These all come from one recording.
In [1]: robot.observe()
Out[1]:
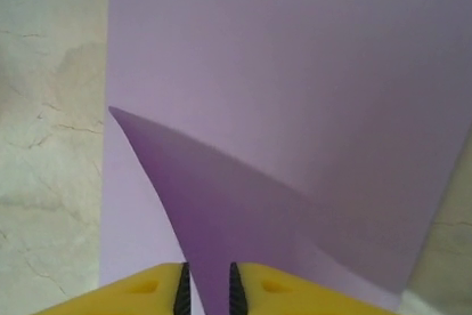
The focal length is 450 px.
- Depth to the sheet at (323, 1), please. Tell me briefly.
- About 3.5in.
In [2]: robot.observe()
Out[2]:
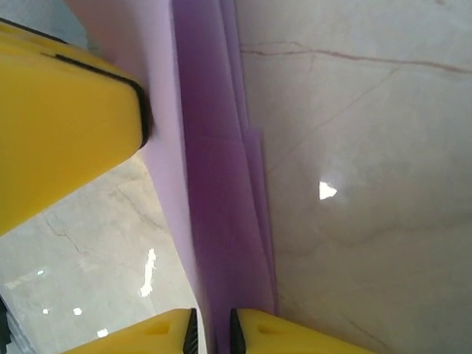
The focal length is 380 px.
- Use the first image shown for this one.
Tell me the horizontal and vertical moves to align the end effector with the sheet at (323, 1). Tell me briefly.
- Just 0.9in right and 2.1in up.
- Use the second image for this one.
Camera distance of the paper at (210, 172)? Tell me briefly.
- Approximately 3.4in.
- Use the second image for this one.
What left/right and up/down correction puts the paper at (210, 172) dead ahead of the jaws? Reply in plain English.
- 0.0in left and 1.4in up to line up with the paper at (210, 172).
